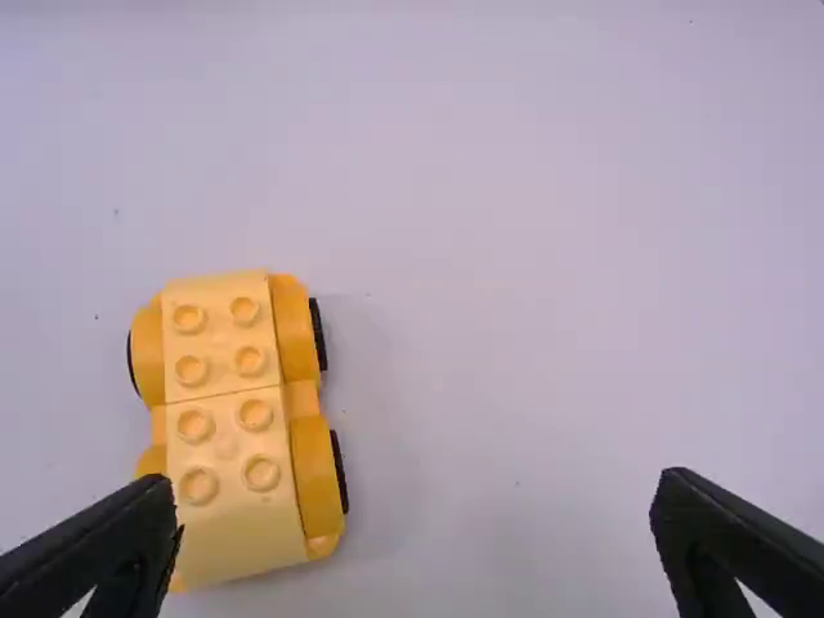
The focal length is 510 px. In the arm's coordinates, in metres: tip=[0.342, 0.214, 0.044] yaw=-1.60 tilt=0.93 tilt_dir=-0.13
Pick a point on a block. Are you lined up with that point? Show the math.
Block: at (229, 473)
Spot straight below the gripper: (384, 530)
Error right in the image ≈ -0.044 m
Error up in the image ≈ 0.011 m
Image right, in the arm's axes = (cos(yaw), sin(yaw)) = (cos(-1.60), sin(-1.60)) = (-0.029, -1.000)
Image up, in the arm's axes = (-sin(yaw), cos(yaw)) = (1.000, -0.029)
Move = error right × image right + error up × image up = -0.044 × (-0.029, -1.000) + 0.011 × (1.000, -0.029) = (0.012, 0.044) m
New position = tip + move = (0.342, 0.214) + (0.012, 0.044) = (0.354, 0.258) m
Length of the move = √(0.012² + 0.044²) = 0.046 m
Lined up (within 0.02 m)? 0.046 ≥ 0.02, so no
